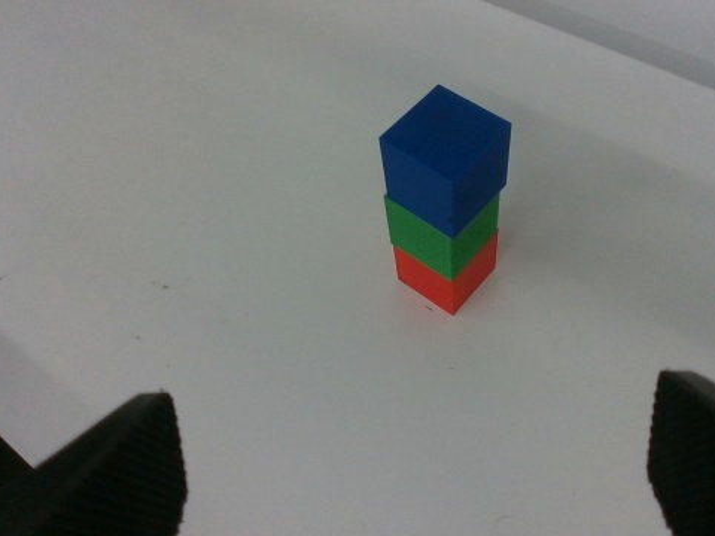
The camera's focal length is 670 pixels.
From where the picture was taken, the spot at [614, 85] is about 53.3 centimetres away.
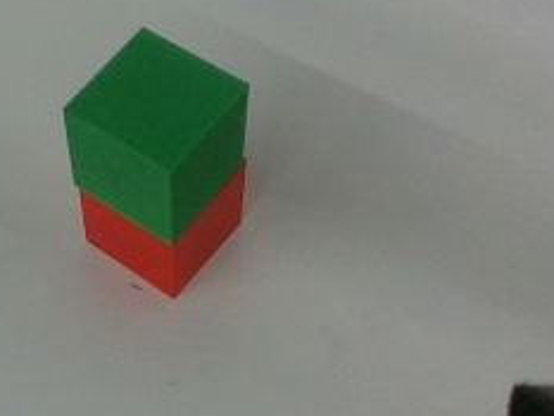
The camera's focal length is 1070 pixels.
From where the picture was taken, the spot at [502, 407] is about 44.5 centimetres away.
